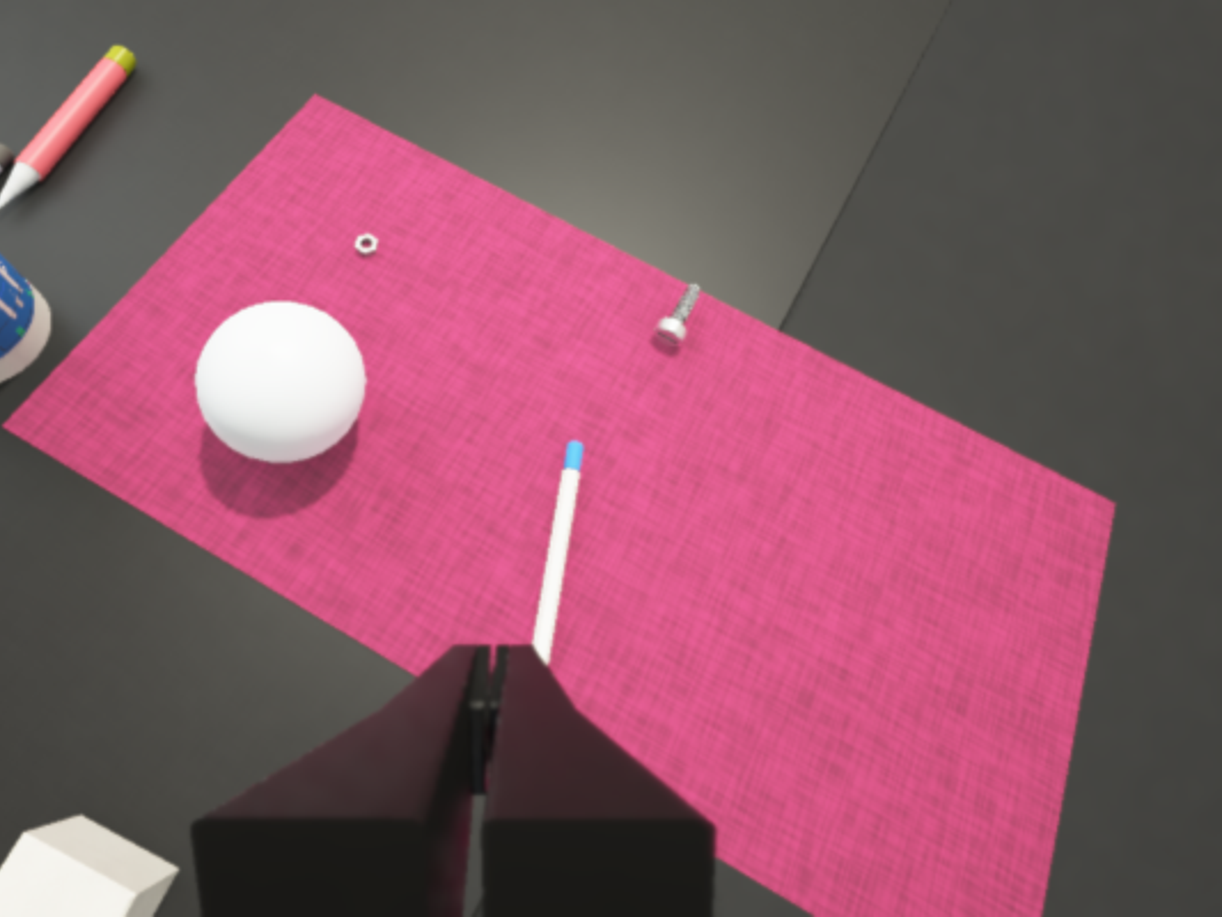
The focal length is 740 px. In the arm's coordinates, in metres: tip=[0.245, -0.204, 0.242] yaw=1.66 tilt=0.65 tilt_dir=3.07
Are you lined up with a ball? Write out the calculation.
Ball: at (280, 381)
Going straight down, the gripper lands at: (471, 694)
Gap right in the picture ~ -0.077 m
Gap up in the picture ~ 0.107 m
Picture right, in the arm's axes = (cos(yaw), sin(yaw)) = (cos(1.66), sin(1.66)) = (-0.089, 0.996)
Picture up, in the arm's axes = (-sin(yaw), cos(yaw)) = (-0.996, -0.089)
Move = gap right * picture right + gap up * picture up = -0.077 * (-0.089, 0.996) + 0.107 * (-0.996, -0.089) = (-0.100, -0.086) m
Target = tip + move = (0.245, -0.204) + (-0.100, -0.086) = (0.145, -0.290) m
Length of the move = sqrt((-0.100)**2 + (-0.086)**2) = 0.132 m
Lined up (within 0.02 m)? 0.132 >= 0.02, so no
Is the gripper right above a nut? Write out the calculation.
Nut: at (363, 241)
Going straight down, the gripper lands at: (471, 694)
Gap right in the picture ~ -0.062 m
Gap up in the picture ~ 0.212 m
Picture right, in the arm's axes = (cos(yaw), sin(yaw)) = (cos(1.66), sin(1.66)) = (-0.089, 0.996)
Picture up, in the arm's axes = (-sin(yaw), cos(yaw)) = (-0.996, -0.089)
Move = gap right * picture right + gap up * picture up = -0.062 * (-0.089, 0.996) + 0.212 * (-0.996, -0.089) = (-0.206, -0.081) m
Target = tip + move = (0.245, -0.204) + (-0.206, -0.081) = (0.039, -0.285) m
Length of the move = sqrt((-0.206)**2 + (-0.081)**2) = 0.221 m
Lined up (within 0.02 m)? 0.221 >= 0.02, so no
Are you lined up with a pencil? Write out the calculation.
Pencil: at (558, 551)
Going straight down, the gripper lands at: (471, 694)
Gap right in the picture ~ 0.036 m
Gap up in the picture ~ 0.056 m
Picture right, in the arm's axes = (cos(yaw), sin(yaw)) = (cos(1.66), sin(1.66)) = (-0.089, 0.996)
Picture up, in the arm's axes = (-sin(yaw), cos(yaw)) = (-0.996, -0.089)
Move = gap right * picture right + gap up * picture up = 0.036 * (-0.089, 0.996) + 0.056 * (-0.996, -0.089) = (-0.059, 0.031) m
Target = tip + move = (0.245, -0.204) + (-0.059, 0.031) = (0.186, -0.173) m
Length of the move = sqrt((-0.059)**2 + 0.031**2) = 0.067 m
Lined up (within 0.02 m)? 0.067 >= 0.02, so no
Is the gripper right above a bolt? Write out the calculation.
Bolt: at (677, 319)
Going straight down, the gripper lands at: (471, 694)
Gap right in the picture ~ 0.097 m
Gap up in the picture ~ 0.171 m
Picture right, in the arm's axes = (cos(yaw), sin(yaw)) = (cos(1.66), sin(1.66)) = (-0.089, 0.996)
Picture up, in the arm's axes = (-sin(yaw), cos(yaw)) = (-0.996, -0.089)
Move = gap right * picture right + gap up * picture up = 0.097 * (-0.089, 0.996) + 0.171 * (-0.996, -0.089) = (-0.179, 0.081) m
Target = tip + move = (0.245, -0.204) + (-0.179, 0.081) = (0.066, -0.123) m
Length of the move = sqrt((-0.179)**2 + 0.081**2) = 0.196 m
Lined up (within 0.02 m)? 0.196 >= 0.02, so no
